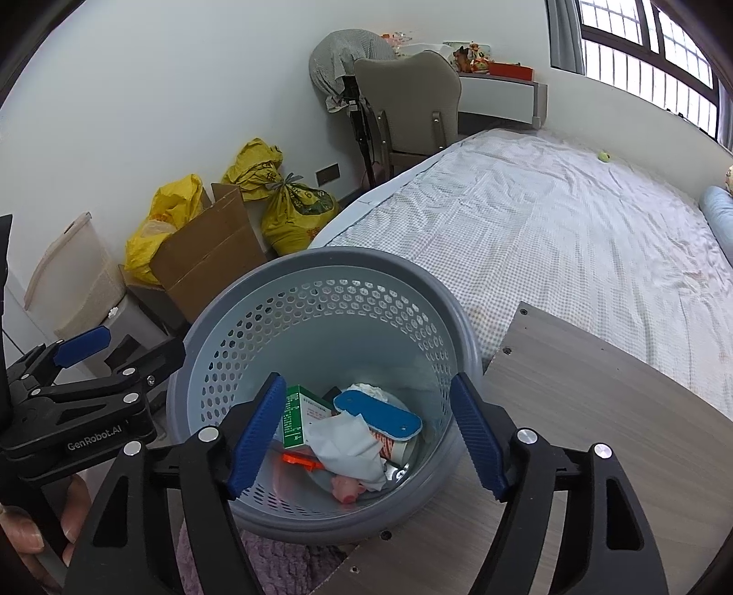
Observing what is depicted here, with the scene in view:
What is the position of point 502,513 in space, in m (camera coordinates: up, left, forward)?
(-0.138, -0.088, 0.126)

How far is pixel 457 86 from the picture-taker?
2.531ft

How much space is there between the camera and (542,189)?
1.947 feet

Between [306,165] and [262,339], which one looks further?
[306,165]

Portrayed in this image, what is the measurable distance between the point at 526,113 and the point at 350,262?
1166 millimetres

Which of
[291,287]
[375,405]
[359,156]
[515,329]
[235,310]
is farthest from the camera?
[359,156]

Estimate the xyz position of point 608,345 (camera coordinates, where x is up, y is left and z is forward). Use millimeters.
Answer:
(-41, -227, 189)

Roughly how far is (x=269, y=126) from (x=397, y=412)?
1.31 metres

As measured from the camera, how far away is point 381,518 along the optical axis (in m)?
0.12

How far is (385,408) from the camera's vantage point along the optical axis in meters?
0.37

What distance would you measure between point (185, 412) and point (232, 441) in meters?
0.18

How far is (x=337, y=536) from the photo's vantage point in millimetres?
117

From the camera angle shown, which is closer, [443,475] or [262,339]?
[443,475]

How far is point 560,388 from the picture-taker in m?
0.18

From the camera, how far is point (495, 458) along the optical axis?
0.07 meters

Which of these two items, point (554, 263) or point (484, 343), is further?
point (554, 263)

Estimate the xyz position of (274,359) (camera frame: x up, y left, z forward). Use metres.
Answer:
(-0.078, 0.117, 0.338)

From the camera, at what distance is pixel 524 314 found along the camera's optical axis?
9.28 inches

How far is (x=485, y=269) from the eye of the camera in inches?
15.98

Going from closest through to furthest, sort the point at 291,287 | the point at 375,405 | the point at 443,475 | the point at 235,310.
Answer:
the point at 443,475 → the point at 235,310 → the point at 291,287 → the point at 375,405

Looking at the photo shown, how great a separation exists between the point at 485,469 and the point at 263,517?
0.14m

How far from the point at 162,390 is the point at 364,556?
42.43 inches

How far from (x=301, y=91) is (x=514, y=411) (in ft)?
5.00
